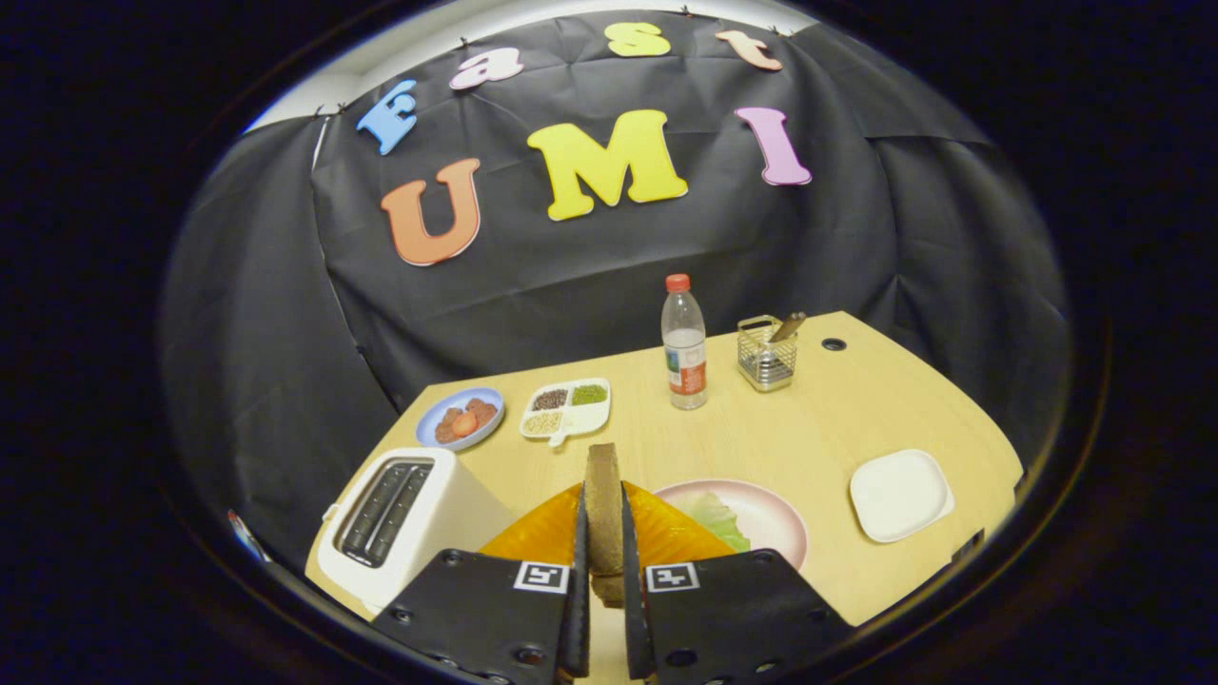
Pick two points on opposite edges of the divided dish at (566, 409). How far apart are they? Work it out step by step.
Actual span: about 17.8 cm
Opposite edges: (519, 427), (611, 396)
Span in the image = sqrt((611 - 519)^2 + (427 - 396)^2) = 97 px
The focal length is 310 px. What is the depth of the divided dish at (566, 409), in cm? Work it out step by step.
Distance from the camera = focal length * actual span / span in the image = 310 * 17.8 / 97 = 56.9 cm
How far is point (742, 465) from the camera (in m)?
0.36
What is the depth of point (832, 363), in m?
0.50
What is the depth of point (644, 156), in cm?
63.1
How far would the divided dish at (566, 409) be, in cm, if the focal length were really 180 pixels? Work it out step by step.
Distance from the camera = focal length * actual span / span in the image = 180 * 17.8 / 97 = 33.0 cm
